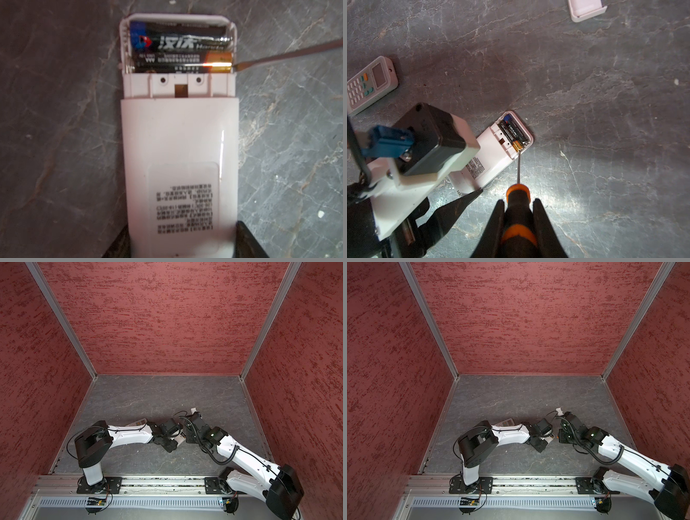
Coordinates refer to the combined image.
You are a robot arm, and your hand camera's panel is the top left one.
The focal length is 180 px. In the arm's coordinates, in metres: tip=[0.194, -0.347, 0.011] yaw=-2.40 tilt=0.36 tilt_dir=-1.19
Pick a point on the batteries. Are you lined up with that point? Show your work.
Batteries: at (178, 50)
Where the gripper would land: (181, 234)
Gap right in the image ≈ -0.002 m
Gap up in the image ≈ 0.087 m
Image right, in the arm's axes = (cos(yaw), sin(yaw)) = (cos(-2.40), sin(-2.40)) = (-0.737, -0.675)
Image up, in the arm's axes = (-sin(yaw), cos(yaw)) = (0.675, -0.737)
Move = gap right × image right + gap up × image up = -0.002 × (-0.737, -0.675) + 0.087 × (0.675, -0.737) = (0.060, -0.063) m
Goal = tip + move = (0.194, -0.347) + (0.060, -0.063) = (0.254, -0.410) m
Length of the move = √(0.060² + (-0.063)²) = 0.087 m
Lined up (within 0.02 m)? 0.087 ≥ 0.02, so no
